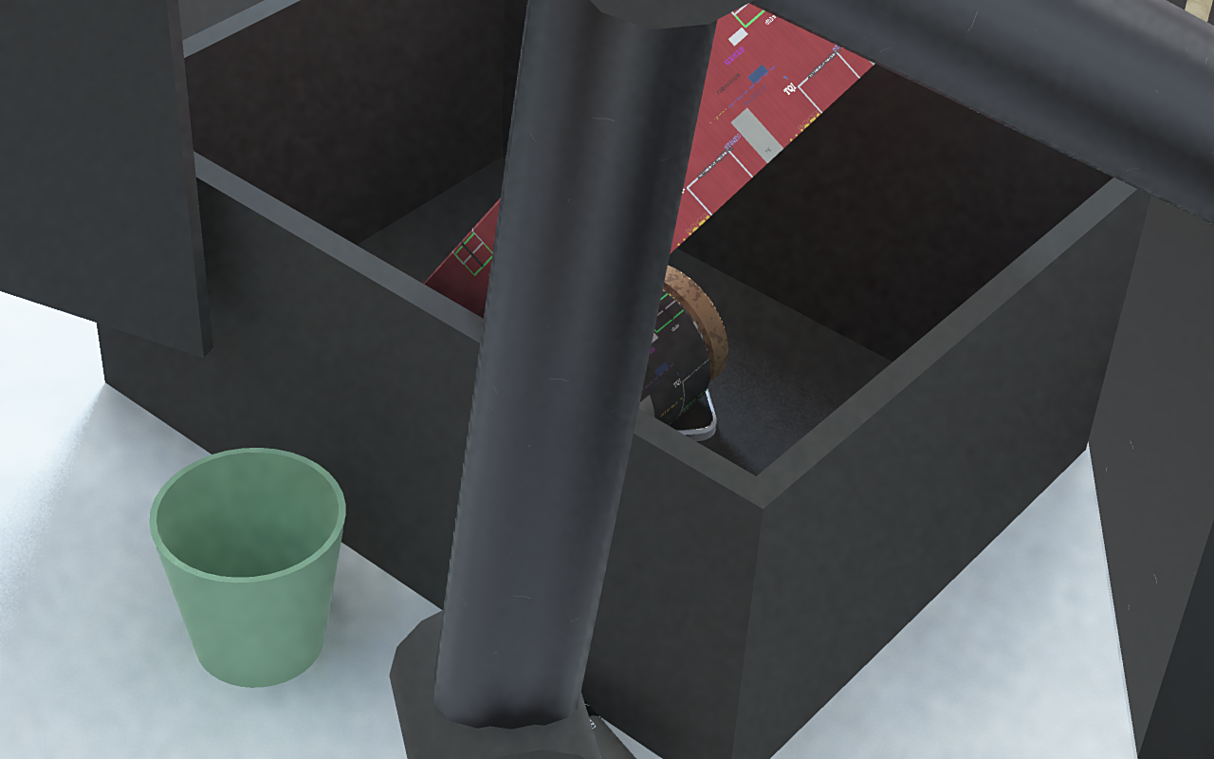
Farther one, the cup seen at (251, 537) or pixel (451, 737)? Use a full sentence. Answer: Of the cup seen at (251, 537) and pixel (451, 737), the more distant from the viewpoint is the cup seen at (251, 537).
Is pixel (1189, 7) farther from the camera than pixel (898, 259), or is it the other way around? Use a full sentence. Answer: Measured from the camera, the farther of pixel (1189, 7) and pixel (898, 259) is pixel (1189, 7).
Please tell me the depth of pixel (236, 583) as seen from the camera. Use a full sentence. Answer: Looking through the camera, pixel (236, 583) is about 85.7 cm away.
Given 74 cm, is pixel (1004, 462) nearer the camera than that? Answer yes or no. Answer: No.
How far is pixel (127, 226) from where the picture was taken? Use a full sentence. Answer: The range from the camera to pixel (127, 226) is 90.5 cm.
Estimate the real-world distance between pixel (451, 737) and the cup seen at (251, 537). Use a full sentence. Answer: The distance from pixel (451, 737) to the cup seen at (251, 537) is 33.5 cm.
